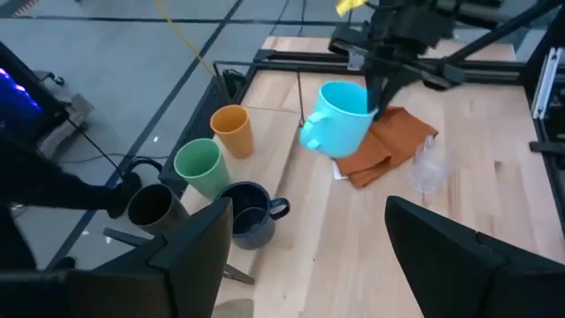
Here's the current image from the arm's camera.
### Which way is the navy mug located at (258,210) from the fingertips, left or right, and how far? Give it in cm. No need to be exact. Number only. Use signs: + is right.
-6

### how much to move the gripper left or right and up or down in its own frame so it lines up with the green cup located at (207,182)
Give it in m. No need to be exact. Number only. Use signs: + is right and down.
[-0.15, 0.15]

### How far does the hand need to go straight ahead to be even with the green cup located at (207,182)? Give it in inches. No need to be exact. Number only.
14

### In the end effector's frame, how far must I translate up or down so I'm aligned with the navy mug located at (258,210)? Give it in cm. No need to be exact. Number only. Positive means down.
22

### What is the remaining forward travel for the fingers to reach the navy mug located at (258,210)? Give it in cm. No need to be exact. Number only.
38

